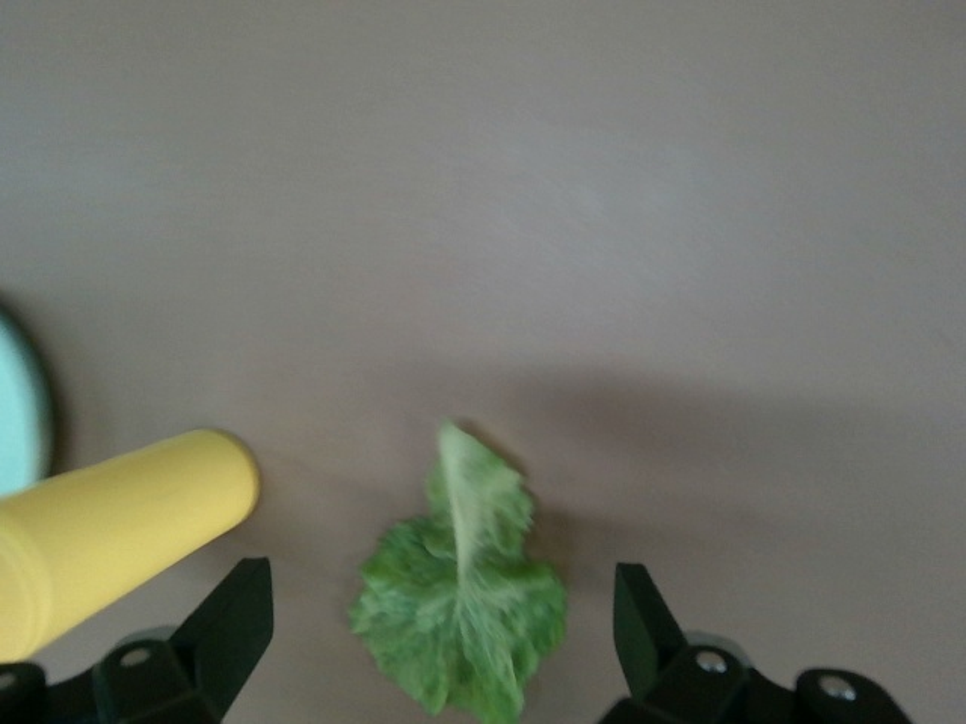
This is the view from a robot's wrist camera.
Input: Locate the yellow squeeze bottle in 3D relative to the camera. Output x, y, z in cm, where the axes are x right, y down, z forward.
Output: -16.4, 6.9, 24.3
